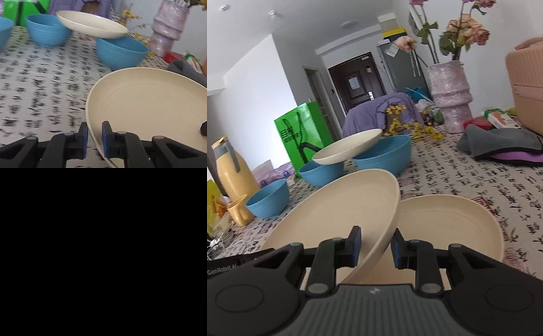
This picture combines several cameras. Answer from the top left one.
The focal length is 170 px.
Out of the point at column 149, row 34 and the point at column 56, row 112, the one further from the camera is the point at column 149, row 34.
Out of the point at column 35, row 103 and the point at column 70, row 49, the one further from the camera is the point at column 70, row 49.
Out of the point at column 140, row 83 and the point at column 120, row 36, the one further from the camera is the point at column 120, row 36.
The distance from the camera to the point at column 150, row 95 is 22.8 centimeters.
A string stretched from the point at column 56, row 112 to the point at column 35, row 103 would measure 3.8 centimeters.
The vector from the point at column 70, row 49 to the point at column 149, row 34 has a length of 122.8 centimeters.
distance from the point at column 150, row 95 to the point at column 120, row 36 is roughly 22.6 centimeters
